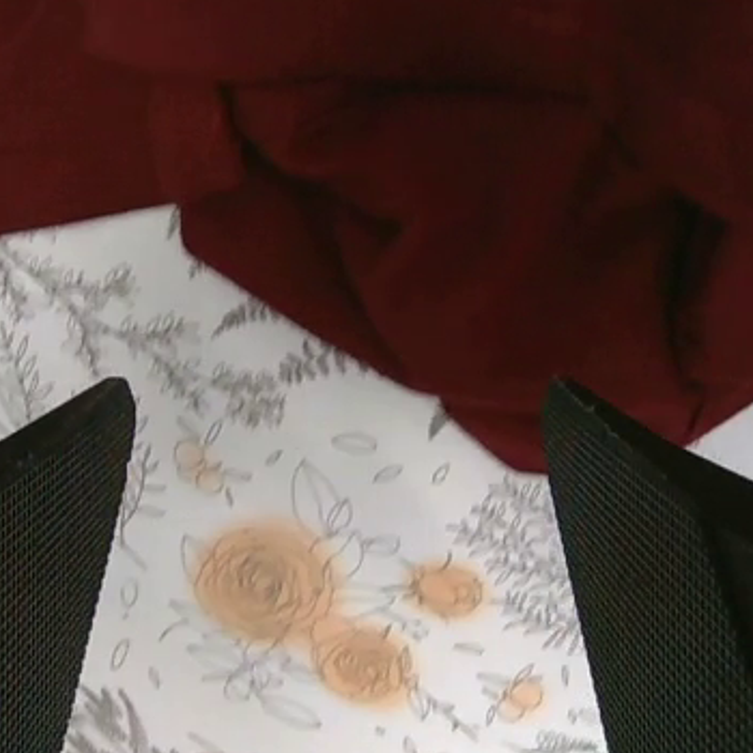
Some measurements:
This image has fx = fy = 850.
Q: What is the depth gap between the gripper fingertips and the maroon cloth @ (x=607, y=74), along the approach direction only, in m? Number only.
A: 0.074
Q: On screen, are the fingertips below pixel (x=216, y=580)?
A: no
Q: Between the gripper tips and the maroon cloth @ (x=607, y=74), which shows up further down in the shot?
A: the gripper tips
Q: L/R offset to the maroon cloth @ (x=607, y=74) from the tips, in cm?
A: right by 5.9
